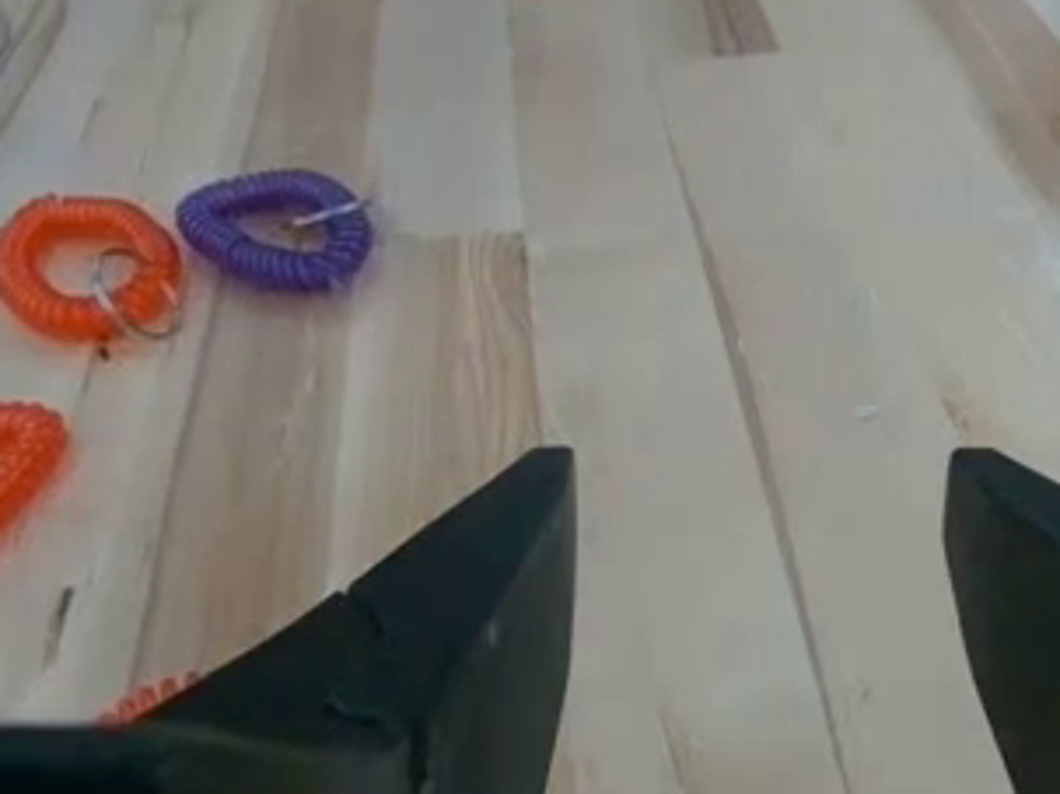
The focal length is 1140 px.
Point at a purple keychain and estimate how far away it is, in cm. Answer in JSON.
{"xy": [302, 194], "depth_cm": 30.7}
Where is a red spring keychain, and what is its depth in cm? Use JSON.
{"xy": [124, 309], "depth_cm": 27.3}
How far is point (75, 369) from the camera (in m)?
0.265
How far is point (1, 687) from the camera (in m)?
0.203
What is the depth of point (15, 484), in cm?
23.2
